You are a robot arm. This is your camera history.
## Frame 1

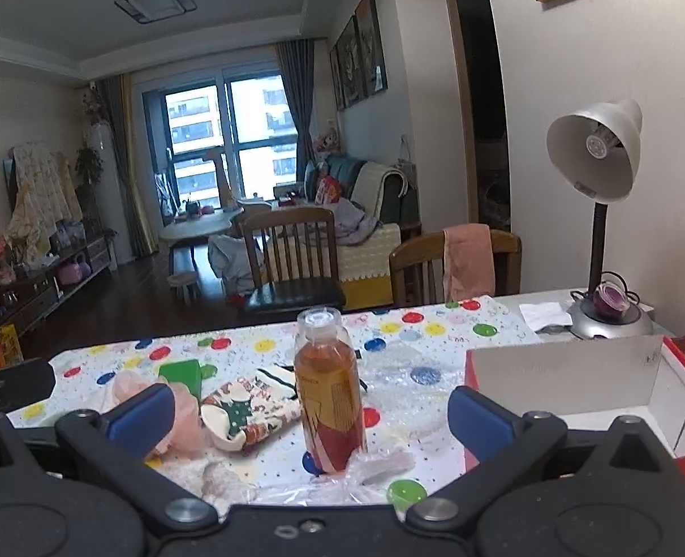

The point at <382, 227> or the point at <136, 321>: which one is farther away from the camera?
the point at <136, 321>

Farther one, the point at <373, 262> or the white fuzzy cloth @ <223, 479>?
the point at <373, 262>

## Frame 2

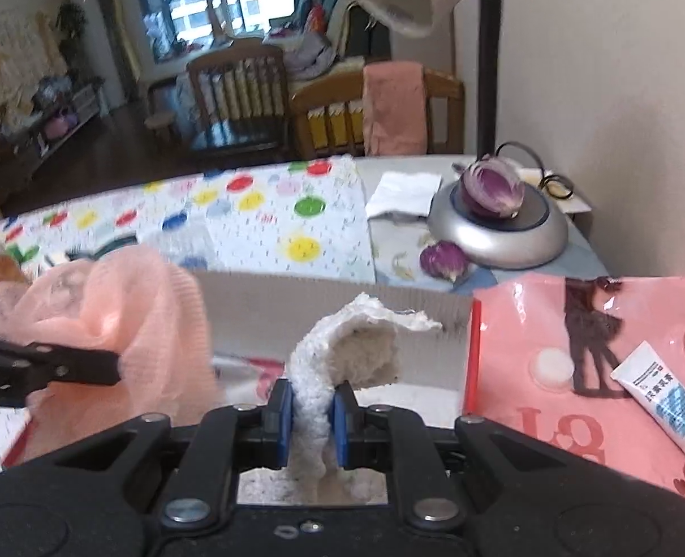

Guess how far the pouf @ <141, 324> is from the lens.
0.6 ft

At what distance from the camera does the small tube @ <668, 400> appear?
0.8 ft

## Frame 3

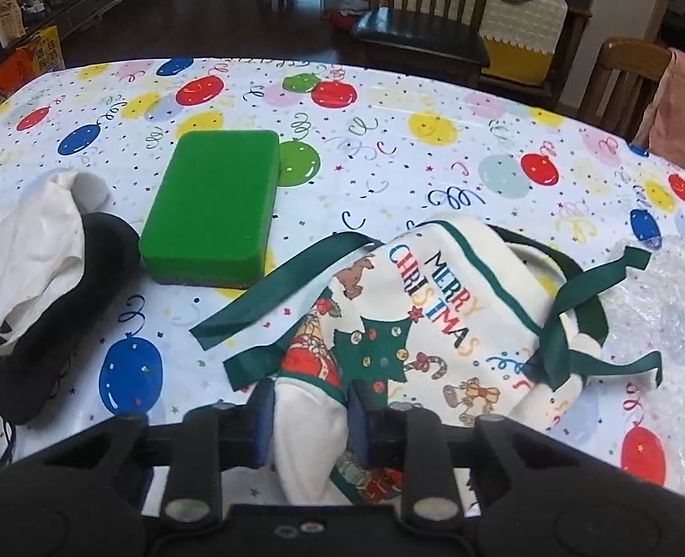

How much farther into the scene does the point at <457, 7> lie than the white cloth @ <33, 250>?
3.6 ft

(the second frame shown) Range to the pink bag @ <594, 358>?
1.0 ft

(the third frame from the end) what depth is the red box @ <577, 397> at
1.5 ft

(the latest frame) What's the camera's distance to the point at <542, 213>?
0.9 ft

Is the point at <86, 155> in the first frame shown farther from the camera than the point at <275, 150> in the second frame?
yes

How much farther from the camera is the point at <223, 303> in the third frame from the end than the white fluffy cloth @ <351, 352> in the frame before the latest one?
9.3 ft

